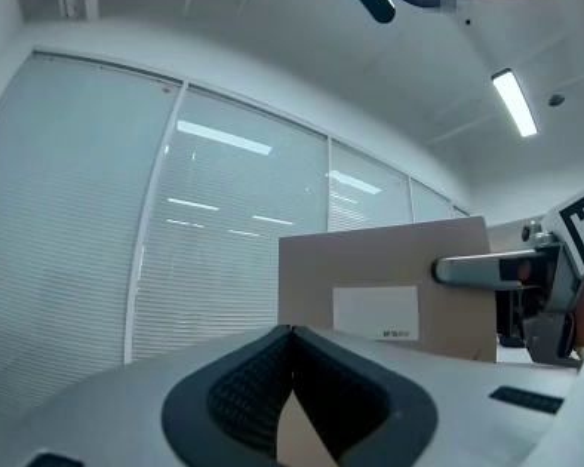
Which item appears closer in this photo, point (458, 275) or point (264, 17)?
point (458, 275)

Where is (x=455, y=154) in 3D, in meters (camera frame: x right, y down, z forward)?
(2.863, -1.331, 3.240)

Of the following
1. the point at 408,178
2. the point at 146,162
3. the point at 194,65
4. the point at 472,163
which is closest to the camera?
the point at 146,162

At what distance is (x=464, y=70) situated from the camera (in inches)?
75.56

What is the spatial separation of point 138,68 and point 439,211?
3284 millimetres

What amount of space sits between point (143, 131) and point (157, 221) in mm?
516

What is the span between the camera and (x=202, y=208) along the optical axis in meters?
1.124

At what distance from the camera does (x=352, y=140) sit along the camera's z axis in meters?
1.833

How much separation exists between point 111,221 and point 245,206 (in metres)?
0.695

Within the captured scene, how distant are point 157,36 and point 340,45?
71.85 inches

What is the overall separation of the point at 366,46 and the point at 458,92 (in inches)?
58.18

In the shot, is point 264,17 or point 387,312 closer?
point 387,312

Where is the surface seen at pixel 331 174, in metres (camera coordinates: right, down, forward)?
(0.297, -0.447, 1.631)

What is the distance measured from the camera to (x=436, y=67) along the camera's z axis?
199.1cm

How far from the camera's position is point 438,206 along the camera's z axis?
252.7cm

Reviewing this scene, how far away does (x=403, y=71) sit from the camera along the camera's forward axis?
2140 millimetres

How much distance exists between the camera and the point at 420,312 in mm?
174

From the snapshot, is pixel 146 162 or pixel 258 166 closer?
pixel 146 162

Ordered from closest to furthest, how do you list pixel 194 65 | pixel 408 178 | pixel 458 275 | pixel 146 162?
pixel 458 275 < pixel 146 162 < pixel 194 65 < pixel 408 178

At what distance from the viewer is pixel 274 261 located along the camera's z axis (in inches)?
50.97

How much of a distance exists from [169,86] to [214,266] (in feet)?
3.655

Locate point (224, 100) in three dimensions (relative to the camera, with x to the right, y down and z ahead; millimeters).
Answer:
(-440, -860, 1268)

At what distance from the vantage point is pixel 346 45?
191.1 cm
